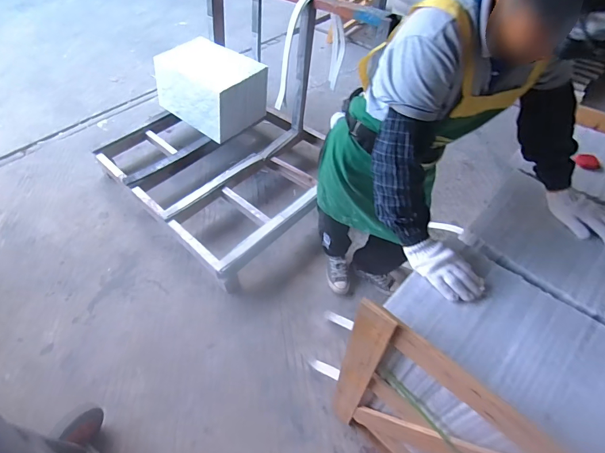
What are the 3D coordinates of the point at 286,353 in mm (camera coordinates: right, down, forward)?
(-74, 508, 1526)

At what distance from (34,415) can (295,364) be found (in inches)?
40.54

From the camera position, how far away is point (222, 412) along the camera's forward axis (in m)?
1.37

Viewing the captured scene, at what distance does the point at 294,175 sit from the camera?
1.96 metres

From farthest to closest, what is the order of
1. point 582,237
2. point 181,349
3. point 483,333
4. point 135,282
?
point 135,282 → point 181,349 → point 582,237 → point 483,333

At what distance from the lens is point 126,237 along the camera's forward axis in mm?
1856

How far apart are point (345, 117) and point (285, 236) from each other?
2.933 ft

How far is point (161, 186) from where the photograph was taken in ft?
6.59

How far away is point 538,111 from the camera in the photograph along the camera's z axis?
936mm

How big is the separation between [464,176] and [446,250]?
5.094ft

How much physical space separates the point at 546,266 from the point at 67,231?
6.883 feet

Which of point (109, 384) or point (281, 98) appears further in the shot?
point (281, 98)

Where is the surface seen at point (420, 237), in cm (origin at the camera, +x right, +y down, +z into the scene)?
(27.3, 2.1, 90.3)

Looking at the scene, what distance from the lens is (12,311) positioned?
1613 millimetres

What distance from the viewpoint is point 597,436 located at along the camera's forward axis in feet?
2.37

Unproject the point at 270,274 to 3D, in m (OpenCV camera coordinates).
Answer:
(-0.161, 0.219, 1.746)

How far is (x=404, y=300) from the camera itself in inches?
34.06

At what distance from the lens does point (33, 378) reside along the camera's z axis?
143.8 centimetres

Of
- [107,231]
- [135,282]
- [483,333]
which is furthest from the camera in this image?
[107,231]

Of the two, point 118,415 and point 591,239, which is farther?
point 118,415

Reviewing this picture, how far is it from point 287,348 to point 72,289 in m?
1.06

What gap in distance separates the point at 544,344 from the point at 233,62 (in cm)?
184.6
